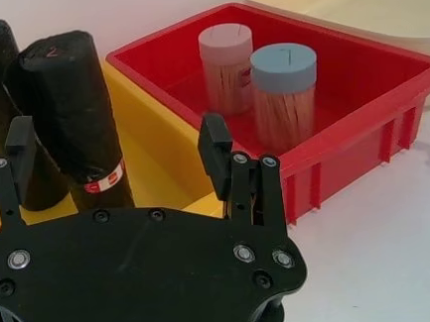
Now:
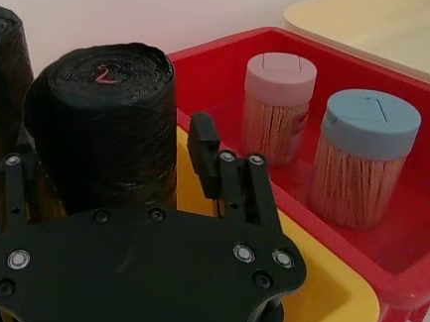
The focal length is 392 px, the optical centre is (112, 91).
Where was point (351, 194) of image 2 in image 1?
[278, 125]
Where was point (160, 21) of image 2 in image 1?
[135, 10]
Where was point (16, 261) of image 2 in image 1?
on the gripper
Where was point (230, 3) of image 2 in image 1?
out of view
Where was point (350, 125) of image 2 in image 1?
[263, 71]
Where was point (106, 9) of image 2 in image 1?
[87, 7]
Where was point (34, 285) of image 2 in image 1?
on the gripper
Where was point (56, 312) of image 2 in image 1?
on the gripper
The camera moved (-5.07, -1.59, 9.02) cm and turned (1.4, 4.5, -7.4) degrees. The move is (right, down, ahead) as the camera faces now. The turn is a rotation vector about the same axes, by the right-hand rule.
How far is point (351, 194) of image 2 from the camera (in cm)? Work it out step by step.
Match in image 1: (278, 125)
Lens distortion: small
With the camera's turn undone = (278, 125) rotated by (-1.4, -4.5, 7.4) degrees = (237, 152)
Disparity in x = 237 - 351 = -114 px
Pixels from centre = 237 - 112 = 125 px
Depth = (focal length * move right - pixels from centre * move ahead) / disparity = (392 * (-5.07) - 125 * 9.02) / (-114) = (-1987.44 - 1127.5) / (-114) = -3114.94 / (-114) = 27.3 cm
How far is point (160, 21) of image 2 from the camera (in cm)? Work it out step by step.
Match in image 1: (135, 10)
Lens distortion: small
With the camera's turn undone = (135, 10) rotated by (-1.4, -4.5, 7.4) degrees = (114, 22)
Disparity in x = 114 - 160 = -46 px
Pixels from centre = 114 - 112 = 2 px
Depth = (focal length * move right - pixels from centre * move ahead) / disparity = (392 * (-5.07) - 2 * 9.02) / (-46) = (-1987.44 - 18.04) / (-46) = -2005.48 / (-46) = 43.6 cm
